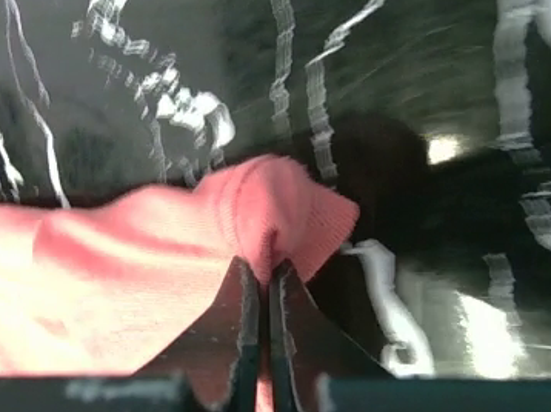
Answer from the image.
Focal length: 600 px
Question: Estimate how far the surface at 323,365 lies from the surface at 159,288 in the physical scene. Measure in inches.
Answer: ~4.9 inches

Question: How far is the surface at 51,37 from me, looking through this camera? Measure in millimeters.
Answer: ~216 millimeters

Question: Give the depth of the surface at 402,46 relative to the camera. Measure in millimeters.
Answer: ~132 millimeters

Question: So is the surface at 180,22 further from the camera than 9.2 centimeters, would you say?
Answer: yes

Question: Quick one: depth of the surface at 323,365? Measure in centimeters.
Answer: ~8.2 centimeters

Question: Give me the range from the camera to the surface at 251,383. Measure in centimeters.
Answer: ~7.8 centimeters

